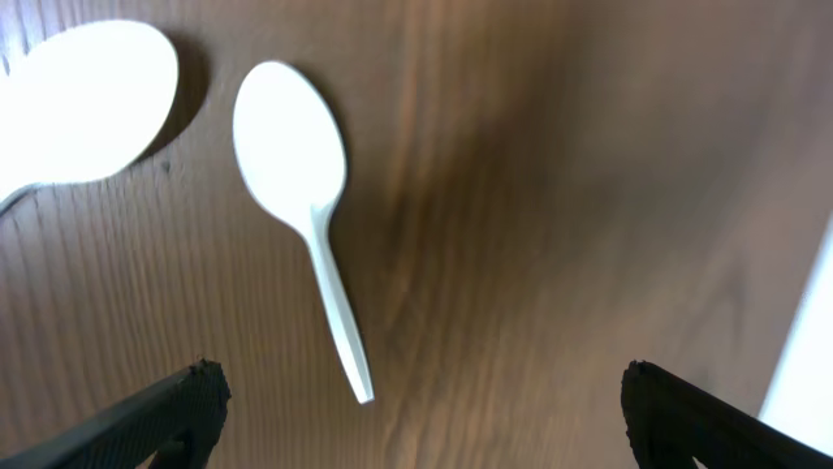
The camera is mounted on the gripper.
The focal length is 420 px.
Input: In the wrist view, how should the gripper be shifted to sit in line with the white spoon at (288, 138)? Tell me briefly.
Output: Shift it 0.049 m left and 0.034 m up.
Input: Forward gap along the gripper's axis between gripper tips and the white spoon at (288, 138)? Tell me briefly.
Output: It's 0.088 m.
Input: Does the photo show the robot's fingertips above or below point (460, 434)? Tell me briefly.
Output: In the photo, the robot's fingertips are above point (460, 434).
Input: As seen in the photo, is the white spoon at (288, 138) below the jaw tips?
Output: No.
